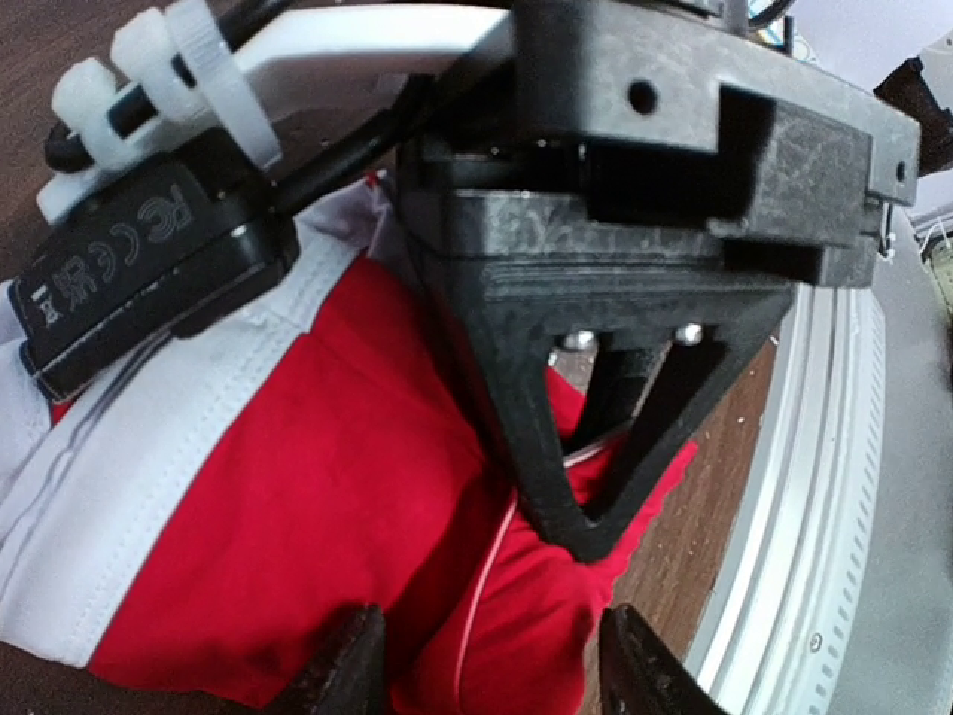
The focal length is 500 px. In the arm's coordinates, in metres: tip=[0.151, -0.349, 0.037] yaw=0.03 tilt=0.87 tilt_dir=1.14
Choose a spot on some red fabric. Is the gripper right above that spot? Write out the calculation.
Red fabric: pixel (352, 490)
Going straight down, the gripper lands at: (495, 627)
Offset right in the image ~ -0.029 m
Offset up in the image ~ 0.027 m
Image right, in the arm's axes = (cos(yaw), sin(yaw)) = (cos(0.03), sin(0.03)) = (1.000, 0.030)
Image up, in the arm's axes = (-sin(yaw), cos(yaw)) = (-0.030, 1.000)
Move = offset right * image right + offset up * image up = -0.029 * (1.000, 0.030) + 0.027 * (-0.030, 1.000) = (-0.030, 0.026) m
Target = tip + move = (0.151, -0.349) + (-0.030, 0.026) = (0.121, -0.323) m
Length of the move = sqrt((-0.030)**2 + 0.026**2) = 0.040 m
Lined up (within 0.02 m)? 0.040 >= 0.02, so no
